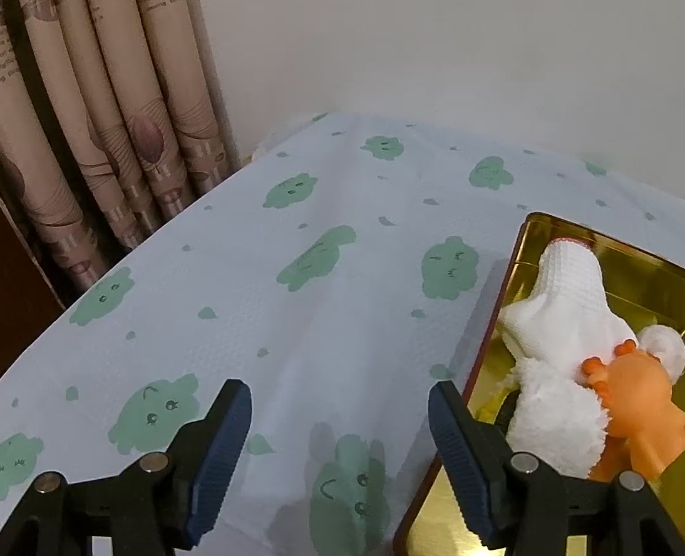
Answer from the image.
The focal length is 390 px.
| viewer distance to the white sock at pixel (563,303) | 19.6 centimeters |
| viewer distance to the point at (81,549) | 5.3 centimeters |
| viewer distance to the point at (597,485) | 6.6 centimeters |
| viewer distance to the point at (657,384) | 14.6 centimeters |
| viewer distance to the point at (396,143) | 42.8 centimeters |
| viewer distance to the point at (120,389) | 21.0 centimeters |
